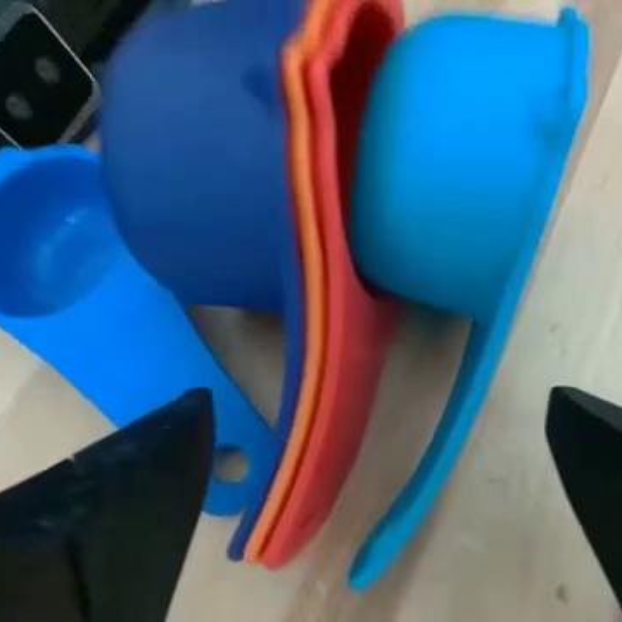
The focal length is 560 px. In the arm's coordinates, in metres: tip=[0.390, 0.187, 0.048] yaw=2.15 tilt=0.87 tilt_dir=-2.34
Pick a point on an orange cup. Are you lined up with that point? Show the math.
Orange cup: at (311, 263)
Where the gripper would land if lowered straight down: (411, 463)
Offset right in the picture ≈ -0.011 m
Offset up in the picture ≈ 0.027 m
Picture right, in the arm's axes = (cos(yaw), sin(yaw)) = (cos(2.15), sin(2.15)) = (-0.547, 0.837)
Picture up, in the arm's axes = (-sin(yaw), cos(yaw)) = (-0.837, -0.547)
Move = offset right × picture right + offset up × picture up = -0.011 × (-0.547, 0.837) + 0.027 × (-0.837, -0.547) = (-0.017, -0.024) m
New position = tip + move = (0.390, 0.187) + (-0.017, -0.024) = (0.373, 0.163) m
Distance to move = √((-0.017)² + (-0.024)²) = 0.029 m
Lined up (within 0.02 m)? 0.029 ≥ 0.02, so no
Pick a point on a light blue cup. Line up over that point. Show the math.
Light blue cup: at (462, 158)
Where the gripper would land if lowered straight down: (411, 463)
Offset right in the picture ≈ 0.022 m
Offset up in the picture ≈ 0.044 m
Picture right, in the arm's axes = (cos(yaw), sin(yaw)) = (cos(2.15), sin(2.15)) = (-0.547, 0.837)
Picture up, in the arm's axes = (-sin(yaw), cos(yaw)) = (-0.837, -0.547)
Move = offset right × picture right + offset up × picture up = 0.022 × (-0.547, 0.837) + 0.044 × (-0.837, -0.547) = (-0.049, -0.006) m
New position = tip + move = (0.390, 0.187) + (-0.049, -0.006) = (0.341, 0.181) m
Distance to move = √((-0.049)² + (-0.006)²) = 0.049 m
Lined up before moving (within 0.02 m)? 0.049 ≥ 0.02, so no
